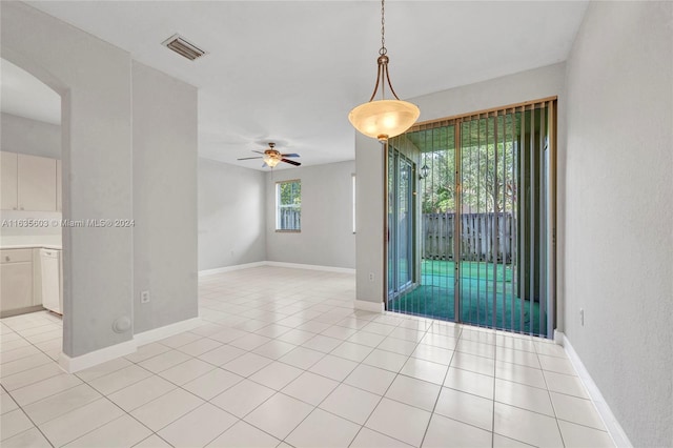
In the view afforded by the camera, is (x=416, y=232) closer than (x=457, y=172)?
No

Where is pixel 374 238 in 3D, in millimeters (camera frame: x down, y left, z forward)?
(202, -546, 3980)

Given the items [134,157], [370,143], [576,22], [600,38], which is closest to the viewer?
[600,38]

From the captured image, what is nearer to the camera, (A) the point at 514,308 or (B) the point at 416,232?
(A) the point at 514,308

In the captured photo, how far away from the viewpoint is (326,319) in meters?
3.68

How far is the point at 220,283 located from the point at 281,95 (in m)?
4.15

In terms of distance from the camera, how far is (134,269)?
9.33ft

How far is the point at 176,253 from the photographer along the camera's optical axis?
3.23 metres

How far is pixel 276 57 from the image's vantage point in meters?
2.80

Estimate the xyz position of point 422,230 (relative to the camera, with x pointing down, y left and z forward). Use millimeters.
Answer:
(90, -1131, 3691)

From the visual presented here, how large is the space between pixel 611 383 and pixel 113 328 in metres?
3.83

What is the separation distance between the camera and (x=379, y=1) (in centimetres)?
209

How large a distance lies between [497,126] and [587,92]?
1.03 metres

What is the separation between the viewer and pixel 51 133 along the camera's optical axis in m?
4.31

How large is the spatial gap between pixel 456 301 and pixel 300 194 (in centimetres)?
553

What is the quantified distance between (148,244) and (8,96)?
8.99 ft

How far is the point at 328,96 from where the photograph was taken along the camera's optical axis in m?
3.67

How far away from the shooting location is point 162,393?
6.70 feet

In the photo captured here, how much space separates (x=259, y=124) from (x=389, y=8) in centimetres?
302

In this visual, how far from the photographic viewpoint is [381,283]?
395 centimetres

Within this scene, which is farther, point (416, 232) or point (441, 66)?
point (416, 232)

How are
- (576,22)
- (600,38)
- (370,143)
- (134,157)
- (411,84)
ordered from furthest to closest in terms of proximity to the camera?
(370,143), (411,84), (134,157), (576,22), (600,38)

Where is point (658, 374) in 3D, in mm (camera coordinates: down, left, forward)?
(643, -1373, 1191)
